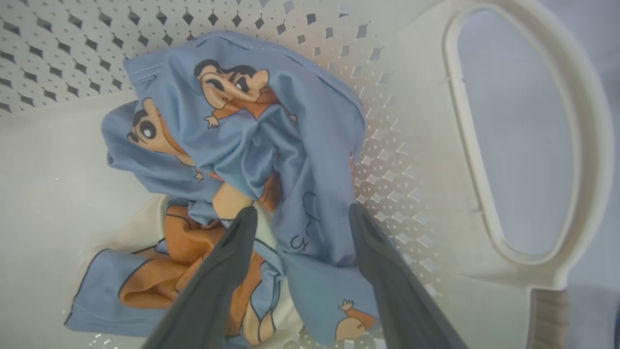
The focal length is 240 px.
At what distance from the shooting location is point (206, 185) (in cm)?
13.1

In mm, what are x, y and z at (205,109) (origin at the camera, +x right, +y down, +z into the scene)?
(-47, -26, 110)

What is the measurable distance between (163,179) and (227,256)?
0.276 ft

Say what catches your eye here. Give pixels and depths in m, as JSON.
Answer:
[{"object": "clothes", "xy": [271, 135], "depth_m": 0.109}]

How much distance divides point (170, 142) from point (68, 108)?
0.083 metres

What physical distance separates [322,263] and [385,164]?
0.216 feet

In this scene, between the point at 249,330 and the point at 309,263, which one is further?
the point at 249,330

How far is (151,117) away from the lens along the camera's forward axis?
0.379 feet

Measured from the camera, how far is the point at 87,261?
140 mm

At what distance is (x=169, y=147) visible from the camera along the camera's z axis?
4.74 inches

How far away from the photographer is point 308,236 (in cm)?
11.4

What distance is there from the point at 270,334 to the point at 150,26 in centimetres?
18.2

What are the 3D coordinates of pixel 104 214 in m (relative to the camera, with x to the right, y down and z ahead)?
(-0.128, 0.030, 0.146)

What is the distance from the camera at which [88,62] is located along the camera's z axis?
0.399ft

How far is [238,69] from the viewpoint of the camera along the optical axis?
0.103 metres

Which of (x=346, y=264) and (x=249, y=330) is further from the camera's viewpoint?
(x=249, y=330)

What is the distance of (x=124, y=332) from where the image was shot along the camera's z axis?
0.453 feet
